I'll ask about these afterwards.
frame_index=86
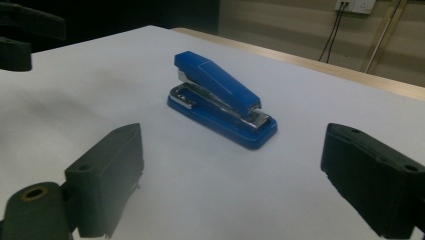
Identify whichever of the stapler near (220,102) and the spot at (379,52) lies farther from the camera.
I'd go with the spot at (379,52).
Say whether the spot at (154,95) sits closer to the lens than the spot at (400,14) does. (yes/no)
yes
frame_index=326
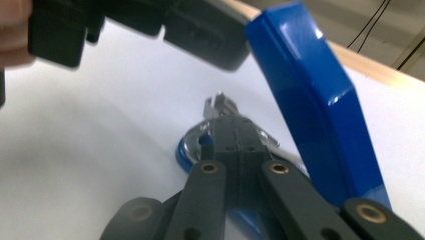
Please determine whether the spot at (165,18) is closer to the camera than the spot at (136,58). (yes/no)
yes
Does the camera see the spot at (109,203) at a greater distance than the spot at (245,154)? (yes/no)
yes
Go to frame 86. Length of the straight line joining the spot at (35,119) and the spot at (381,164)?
It comes to 31.5 centimetres.
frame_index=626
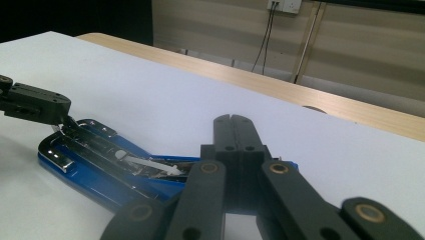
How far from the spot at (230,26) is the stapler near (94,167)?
Roughly 135.6 centimetres in a straight line.
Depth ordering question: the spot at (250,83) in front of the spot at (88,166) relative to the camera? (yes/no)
no
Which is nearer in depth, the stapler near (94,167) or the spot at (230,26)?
The stapler near (94,167), by the look of it.
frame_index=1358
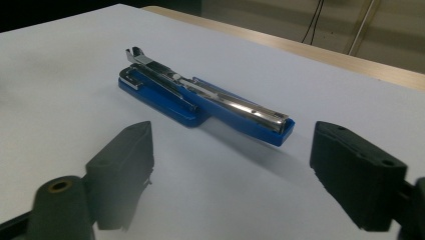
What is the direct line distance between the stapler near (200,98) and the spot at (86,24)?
I get 39.2 centimetres.
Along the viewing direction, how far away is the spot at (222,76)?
That's 29.0 centimetres.
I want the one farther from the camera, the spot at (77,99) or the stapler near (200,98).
That's the spot at (77,99).
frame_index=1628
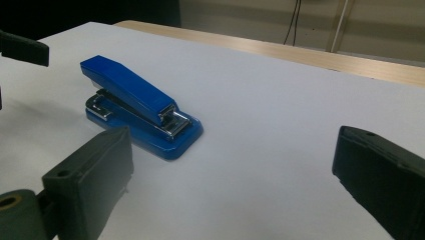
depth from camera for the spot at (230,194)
The camera is 15.8 centimetres from the spot at (230,194).
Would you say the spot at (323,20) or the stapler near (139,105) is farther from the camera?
It's the spot at (323,20).
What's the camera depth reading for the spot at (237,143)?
Roughly 19.6 centimetres from the viewpoint.
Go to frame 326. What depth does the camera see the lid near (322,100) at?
Depth: 8.3 centimetres.
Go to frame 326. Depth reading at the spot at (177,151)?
Roughly 14.4 centimetres.
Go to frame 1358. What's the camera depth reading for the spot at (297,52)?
Somewhere near 39.2 centimetres.
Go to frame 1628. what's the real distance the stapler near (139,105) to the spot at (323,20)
roughly 134.7 centimetres
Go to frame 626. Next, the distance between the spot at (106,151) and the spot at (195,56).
approx 148.2 centimetres
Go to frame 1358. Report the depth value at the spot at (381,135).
Roughly 20.6 centimetres from the viewpoint.
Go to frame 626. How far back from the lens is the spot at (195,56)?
Looks like 157.0 centimetres.
